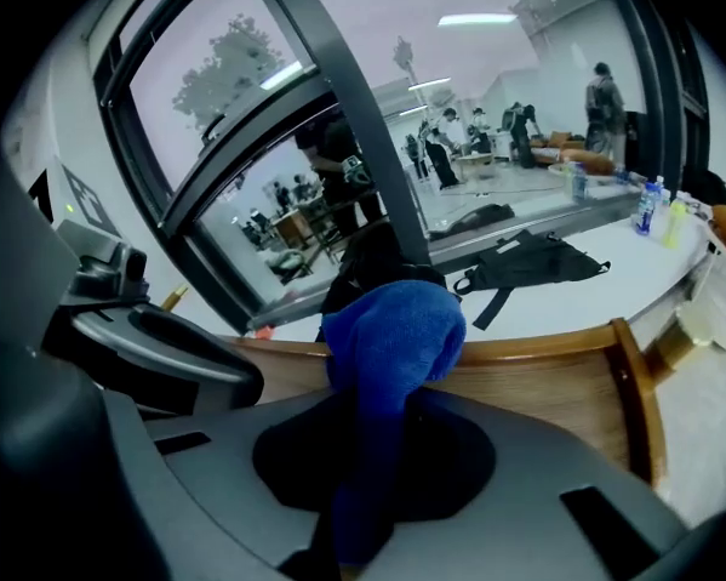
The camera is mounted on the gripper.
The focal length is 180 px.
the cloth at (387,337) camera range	3.3 inches.
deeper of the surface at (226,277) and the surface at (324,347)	The surface at (226,277).
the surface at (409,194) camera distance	16.4 inches.
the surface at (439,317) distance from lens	3.5 inches.
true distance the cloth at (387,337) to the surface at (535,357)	3.3 inches.
